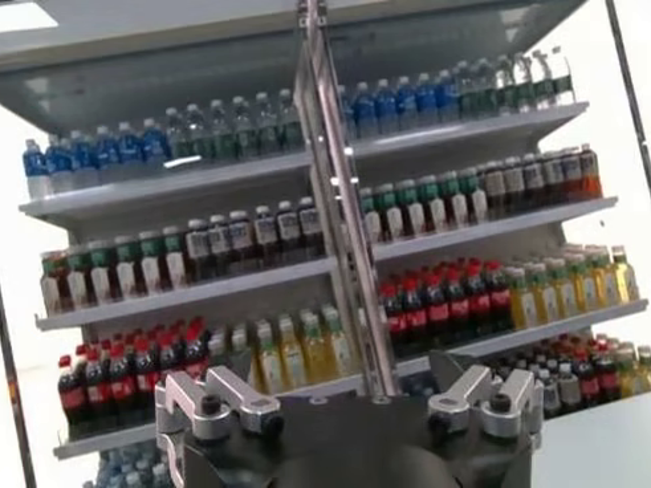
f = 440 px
From where the picture was taken, the spot at x=241, y=117 is about 4.5 ft away.
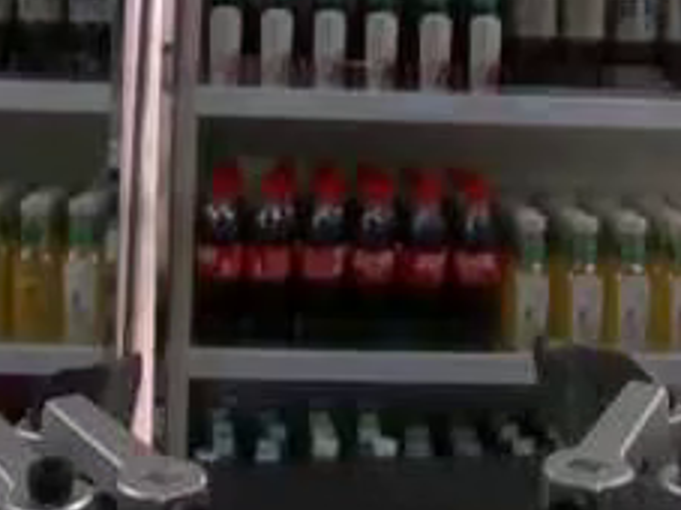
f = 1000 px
From where the picture was taken, the spot at x=499, y=70 is about 4.5 ft away.
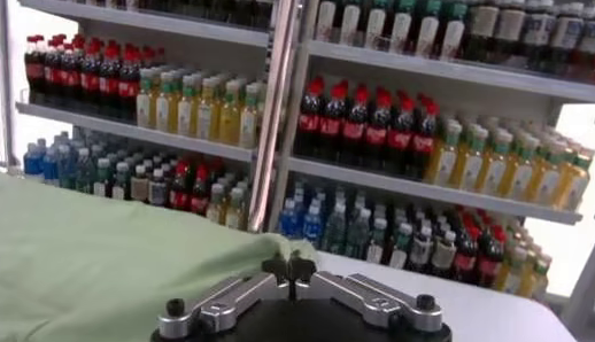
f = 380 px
From where the picture was taken, the spot at x=161, y=26 is about 3.9 ft away.
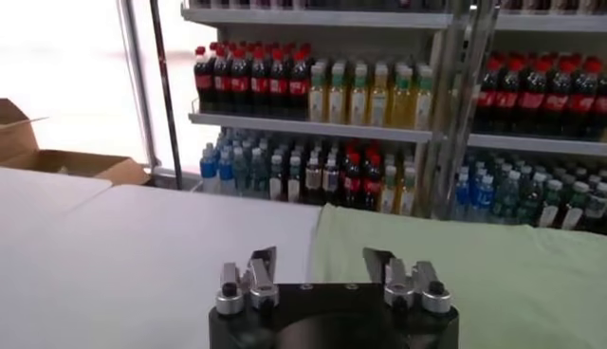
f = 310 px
From where the picture was taken, the spot at x=247, y=192 is about 4.2 ft away.
